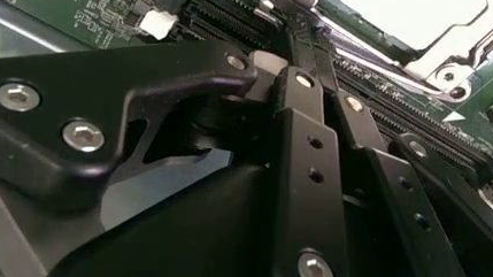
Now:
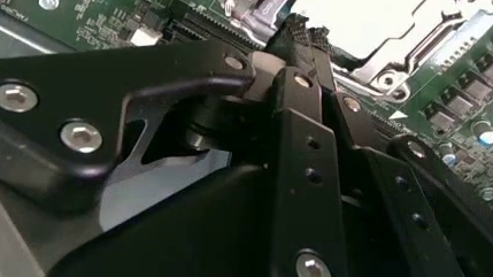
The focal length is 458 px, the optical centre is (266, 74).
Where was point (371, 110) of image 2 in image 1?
[423, 111]
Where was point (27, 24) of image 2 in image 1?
[14, 7]
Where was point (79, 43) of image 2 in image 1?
[78, 30]
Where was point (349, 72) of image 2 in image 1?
[402, 66]
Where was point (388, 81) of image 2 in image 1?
[449, 76]
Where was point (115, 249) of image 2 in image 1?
on the gripper
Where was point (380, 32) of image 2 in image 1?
[445, 18]
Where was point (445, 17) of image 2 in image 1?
out of view
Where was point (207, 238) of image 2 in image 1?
on the gripper
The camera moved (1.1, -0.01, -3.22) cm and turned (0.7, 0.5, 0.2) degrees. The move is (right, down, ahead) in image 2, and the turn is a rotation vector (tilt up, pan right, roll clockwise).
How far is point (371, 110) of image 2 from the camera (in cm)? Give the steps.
Match in image 1: (423, 111)
Lens distortion: small
Without the rotation = (423, 111) rotated by (-0.7, -0.5, -0.2) degrees = (419, 116)
Shift in x = 419 − 371 = 48 px
Pixels from centre = 419 − 266 = 153 px
Depth = (focal length × move right − pixels from centre × move ahead) ÷ shift = (458 × 1.1 − 153 × (-3.22)) ÷ 48 = (503.8 − (-492.66)) ÷ 48 = 996.46 ÷ 48 = 20.8 cm
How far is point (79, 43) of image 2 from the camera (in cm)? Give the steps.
Match in image 1: (78, 30)
Lens distortion: small
Without the rotation = (78, 30) rotated by (-0.7, -0.5, -0.2) degrees = (73, 36)
Shift in y = 36 − 43 = -7 px, too small to triangulate
Depth by eye ≈ 19.5 cm
